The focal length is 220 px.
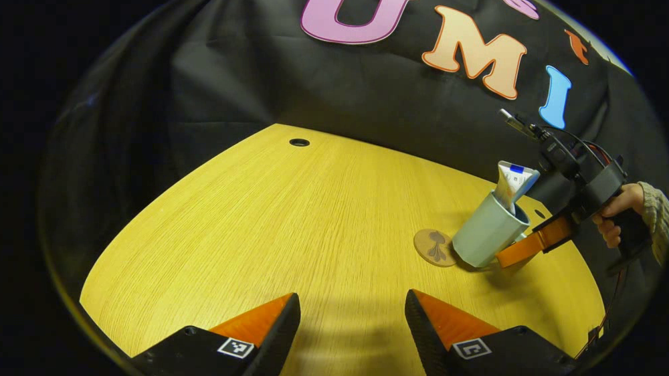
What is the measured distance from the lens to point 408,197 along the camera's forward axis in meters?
0.45

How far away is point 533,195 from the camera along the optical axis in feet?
2.05

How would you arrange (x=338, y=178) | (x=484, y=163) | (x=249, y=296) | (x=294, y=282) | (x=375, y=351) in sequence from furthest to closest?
(x=484, y=163)
(x=338, y=178)
(x=294, y=282)
(x=249, y=296)
(x=375, y=351)

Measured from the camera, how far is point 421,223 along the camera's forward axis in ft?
1.23

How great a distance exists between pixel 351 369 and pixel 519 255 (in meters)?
0.26

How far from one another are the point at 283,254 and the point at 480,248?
277mm

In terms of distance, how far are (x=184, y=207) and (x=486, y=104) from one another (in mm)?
819

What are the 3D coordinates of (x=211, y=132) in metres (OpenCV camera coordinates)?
(-0.402, -0.211, 0.595)

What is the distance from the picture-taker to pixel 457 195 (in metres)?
0.50

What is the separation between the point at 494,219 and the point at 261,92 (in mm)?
674

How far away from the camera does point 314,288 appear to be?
22.7cm

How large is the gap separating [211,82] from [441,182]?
75.9 cm

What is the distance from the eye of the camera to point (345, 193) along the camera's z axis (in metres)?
0.41

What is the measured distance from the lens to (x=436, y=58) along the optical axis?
458mm

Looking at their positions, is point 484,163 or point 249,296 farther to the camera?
point 484,163

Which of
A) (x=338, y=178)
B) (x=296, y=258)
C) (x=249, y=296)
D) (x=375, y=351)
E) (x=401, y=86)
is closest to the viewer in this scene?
(x=375, y=351)

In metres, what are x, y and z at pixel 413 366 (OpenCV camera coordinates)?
(0.080, 0.218, 0.142)

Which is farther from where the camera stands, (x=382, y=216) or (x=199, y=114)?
(x=199, y=114)

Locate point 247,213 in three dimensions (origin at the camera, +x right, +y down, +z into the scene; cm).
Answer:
(-13.8, 4.2, 31.6)

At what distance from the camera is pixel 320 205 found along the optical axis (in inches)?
14.39

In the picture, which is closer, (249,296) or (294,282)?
(249,296)

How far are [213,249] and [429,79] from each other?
674mm

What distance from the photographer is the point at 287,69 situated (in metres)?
0.54
